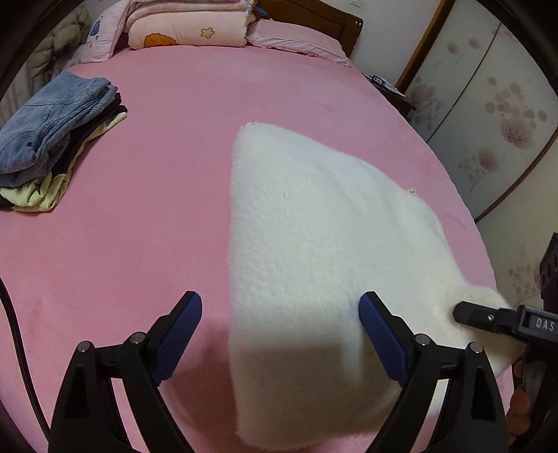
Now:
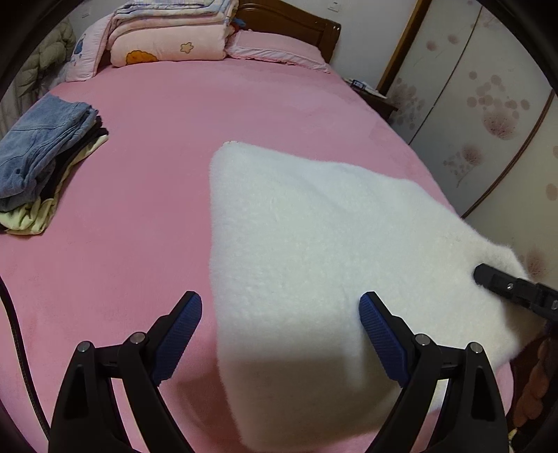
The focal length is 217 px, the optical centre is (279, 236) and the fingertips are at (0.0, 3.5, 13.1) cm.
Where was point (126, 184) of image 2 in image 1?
[144, 163]
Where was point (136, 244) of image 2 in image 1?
[150, 229]
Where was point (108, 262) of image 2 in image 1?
[117, 247]
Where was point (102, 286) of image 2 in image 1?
[108, 273]
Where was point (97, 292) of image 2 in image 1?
[102, 279]
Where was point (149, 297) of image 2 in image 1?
[160, 287]
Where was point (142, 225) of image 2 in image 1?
[160, 208]
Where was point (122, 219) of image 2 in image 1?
[138, 201]
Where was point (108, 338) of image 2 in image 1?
[112, 333]
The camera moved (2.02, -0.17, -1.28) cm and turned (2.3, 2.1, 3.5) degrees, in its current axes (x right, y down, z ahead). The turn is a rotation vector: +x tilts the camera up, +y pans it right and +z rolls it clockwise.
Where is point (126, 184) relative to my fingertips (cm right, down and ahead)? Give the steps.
Same point in image 1: (144, 163)
Lens distortion: too large to triangulate
Estimated depth ≈ 24.5 cm
Right of the camera ≈ -21.8 cm
Down from the camera ≈ -7.5 cm
From the fingertips = (right, down, depth) - fingertips = (-21.8, -7.5, 24.5) - (0.0, 3.5, 13.1) = (-21.8, -11.0, 11.4) cm
Between the fingers? no
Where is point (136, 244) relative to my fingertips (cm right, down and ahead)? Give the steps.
Same point in image 1: (150, 229)
Lens distortion: too large to triangulate
Estimated depth ≈ 20.3 cm
Right of the camera ≈ -15.9 cm
Down from the camera ≈ 0.9 cm
From the fingertips = (right, down, depth) - fingertips = (-15.9, 0.9, 20.3) - (0.0, 3.5, 13.1) = (-15.9, -2.6, 7.2) cm
Between the fingers? no
